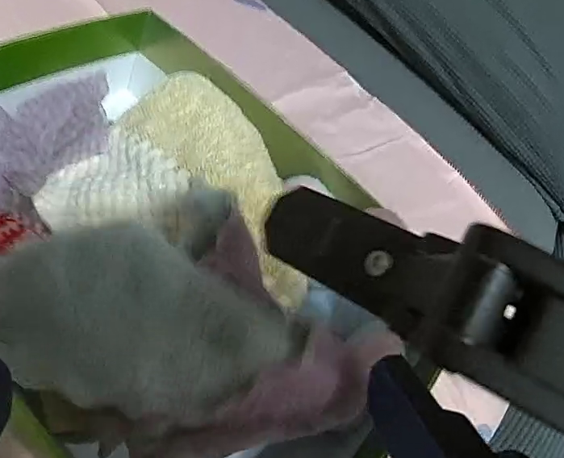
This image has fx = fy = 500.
the spot at (364, 111) distance to camera - 19.0in
camera-to-spot at (402, 397) distance - 3.6in
estimated 3D distance, the spot at (190, 453) to the spot at (149, 139) - 5.2in
depth of the spot at (149, 139) - 8.2in
the spot at (190, 453) or the spot at (504, 105) in front - the spot at (190, 453)
the spot at (168, 168) range from camera - 7.7in
